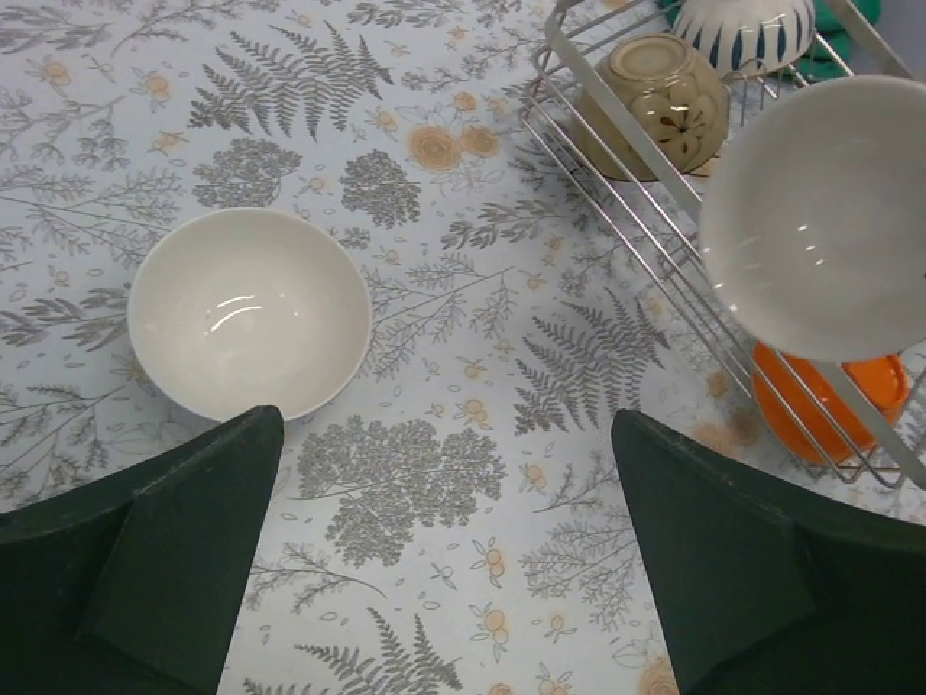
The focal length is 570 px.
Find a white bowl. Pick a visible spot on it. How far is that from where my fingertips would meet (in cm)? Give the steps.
Where the fingertips would meet: pixel (446, 421), depth ~ 14.9 cm
White bowl: pixel (252, 312), depth ~ 34.3 cm
Forward = object depth - fingertip depth = 34.3 - 14.9 = 19.4 cm
Right of the fingertips ~ -11.9 cm
Down from the fingertips ~ -4.3 cm
Straight-line distance = sqrt(forward**2 + right**2 + down**2) = sqrt(19.4**2 + (-11.9)**2 + (-4.3)**2) = 23.2 cm
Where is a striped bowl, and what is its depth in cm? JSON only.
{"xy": [747, 36], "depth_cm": 44.2}
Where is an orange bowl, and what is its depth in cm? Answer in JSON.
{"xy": [878, 377], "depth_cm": 39.7}
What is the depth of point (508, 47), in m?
0.489
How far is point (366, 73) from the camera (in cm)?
43.2
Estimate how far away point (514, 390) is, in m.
0.392
